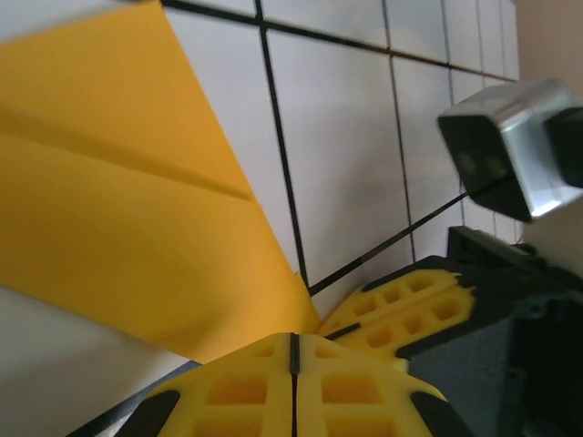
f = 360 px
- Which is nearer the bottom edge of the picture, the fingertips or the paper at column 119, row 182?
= the fingertips
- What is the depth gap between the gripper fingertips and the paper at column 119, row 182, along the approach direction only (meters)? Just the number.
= 0.013
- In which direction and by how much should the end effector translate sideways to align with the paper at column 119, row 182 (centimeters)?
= 4.2 to the left
